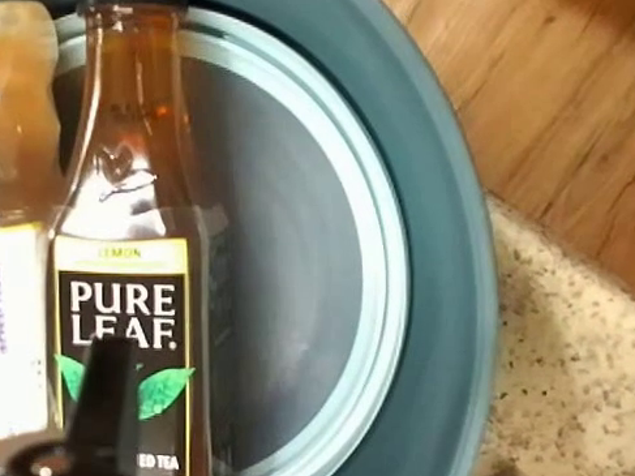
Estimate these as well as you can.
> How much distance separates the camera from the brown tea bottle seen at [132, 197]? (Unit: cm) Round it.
~34 cm
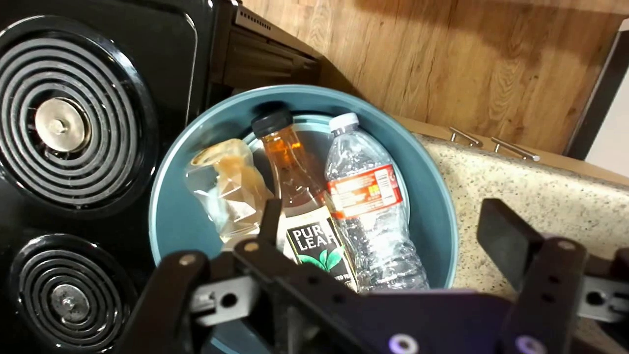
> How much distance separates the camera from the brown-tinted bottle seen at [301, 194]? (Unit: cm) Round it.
~35 cm
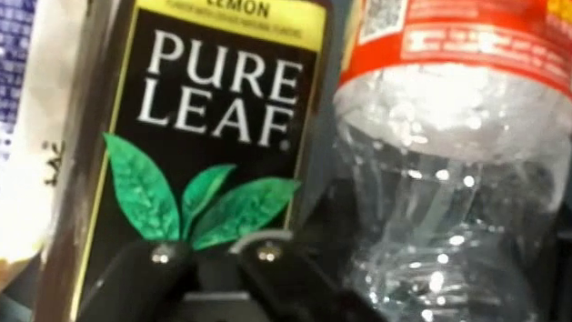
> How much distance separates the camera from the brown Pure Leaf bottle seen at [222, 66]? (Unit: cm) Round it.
~17 cm
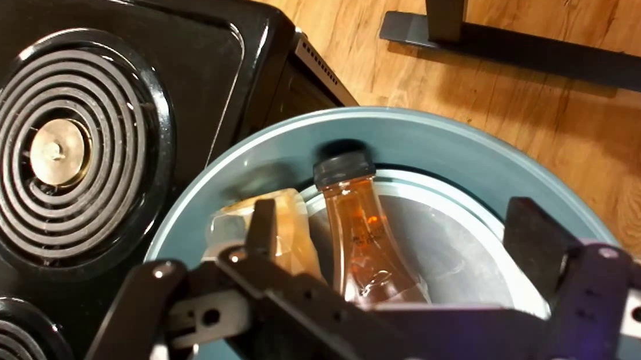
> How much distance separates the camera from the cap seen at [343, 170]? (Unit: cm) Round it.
~27 cm
